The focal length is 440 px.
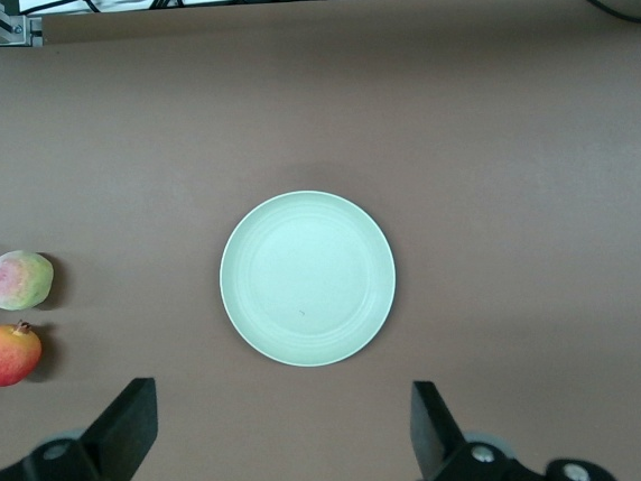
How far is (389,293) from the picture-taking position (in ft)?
1.856

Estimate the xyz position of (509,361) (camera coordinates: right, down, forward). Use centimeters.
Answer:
(24.6, 15.7, 56.7)

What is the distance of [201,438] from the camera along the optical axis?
58.5cm

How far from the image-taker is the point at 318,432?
576 millimetres

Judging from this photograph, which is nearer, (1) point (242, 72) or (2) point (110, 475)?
(2) point (110, 475)

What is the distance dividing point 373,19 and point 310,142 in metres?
0.190

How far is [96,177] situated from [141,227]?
9.6cm

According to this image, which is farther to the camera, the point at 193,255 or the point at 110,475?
the point at 193,255

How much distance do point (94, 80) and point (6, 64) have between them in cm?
13.5

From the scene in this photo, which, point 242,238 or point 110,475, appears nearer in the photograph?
point 110,475

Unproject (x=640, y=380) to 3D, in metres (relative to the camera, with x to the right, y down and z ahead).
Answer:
(0.411, 0.180, 0.559)

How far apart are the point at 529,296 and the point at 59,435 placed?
26.11 inches

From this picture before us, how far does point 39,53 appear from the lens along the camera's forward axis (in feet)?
2.000

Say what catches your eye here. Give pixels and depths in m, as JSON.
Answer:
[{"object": "green plate", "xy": [307, 277], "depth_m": 0.580}]

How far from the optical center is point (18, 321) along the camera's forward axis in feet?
1.984

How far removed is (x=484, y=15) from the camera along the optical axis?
579 mm

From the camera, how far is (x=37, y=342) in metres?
0.579

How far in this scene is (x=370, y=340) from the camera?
1.839 feet
